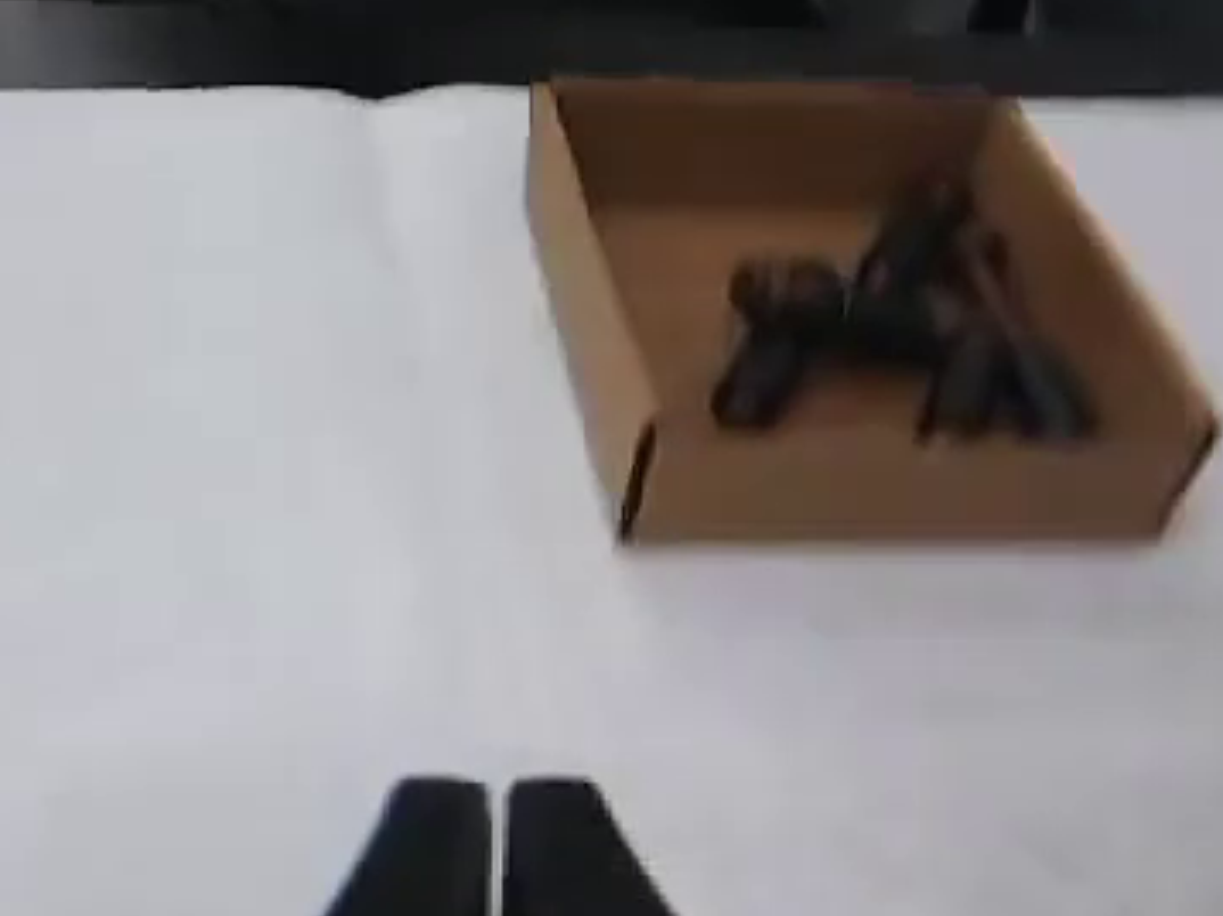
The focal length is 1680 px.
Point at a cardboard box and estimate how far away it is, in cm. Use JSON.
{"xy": [920, 487], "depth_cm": 40.7}
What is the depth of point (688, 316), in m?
0.49
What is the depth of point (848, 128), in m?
0.52
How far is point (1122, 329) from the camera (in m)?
0.47
